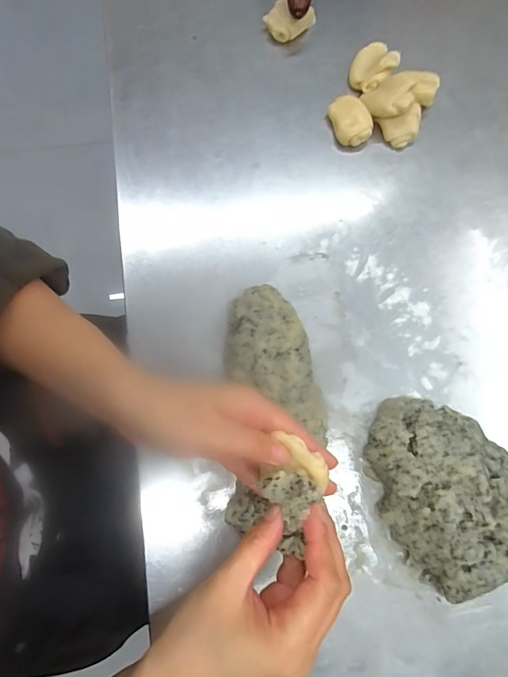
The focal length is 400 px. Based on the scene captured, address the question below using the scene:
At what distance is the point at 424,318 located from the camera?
35.6cm

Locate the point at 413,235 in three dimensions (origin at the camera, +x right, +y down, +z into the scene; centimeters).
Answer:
(14.6, -9.4, 37.1)

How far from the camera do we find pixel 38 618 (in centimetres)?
27.8

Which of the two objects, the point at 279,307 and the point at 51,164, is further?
the point at 51,164

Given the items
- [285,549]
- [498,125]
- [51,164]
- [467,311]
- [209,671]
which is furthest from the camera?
[51,164]

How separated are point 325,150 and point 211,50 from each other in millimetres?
158

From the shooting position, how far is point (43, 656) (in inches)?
10.88

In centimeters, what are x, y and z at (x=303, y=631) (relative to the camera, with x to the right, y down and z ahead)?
(2.5, 15.0, 20.3)

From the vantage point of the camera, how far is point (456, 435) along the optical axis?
311mm

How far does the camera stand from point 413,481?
0.299 metres

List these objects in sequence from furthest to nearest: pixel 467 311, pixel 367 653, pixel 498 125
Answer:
pixel 498 125 > pixel 467 311 > pixel 367 653

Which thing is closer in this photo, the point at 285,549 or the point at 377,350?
the point at 285,549

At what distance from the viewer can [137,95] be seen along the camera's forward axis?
1.283 feet

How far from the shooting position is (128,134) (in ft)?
1.269

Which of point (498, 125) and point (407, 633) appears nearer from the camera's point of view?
point (407, 633)

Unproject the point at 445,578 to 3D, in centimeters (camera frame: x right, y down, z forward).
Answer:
(14.1, 17.8, 29.7)

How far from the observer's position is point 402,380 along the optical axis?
346 millimetres

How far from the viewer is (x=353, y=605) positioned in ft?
1.035

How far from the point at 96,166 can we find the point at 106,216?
15.5 cm

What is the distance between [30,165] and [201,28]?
3.685 ft

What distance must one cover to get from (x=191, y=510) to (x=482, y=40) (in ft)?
1.764

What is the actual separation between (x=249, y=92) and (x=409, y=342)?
287mm

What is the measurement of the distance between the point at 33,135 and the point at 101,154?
9.00 inches
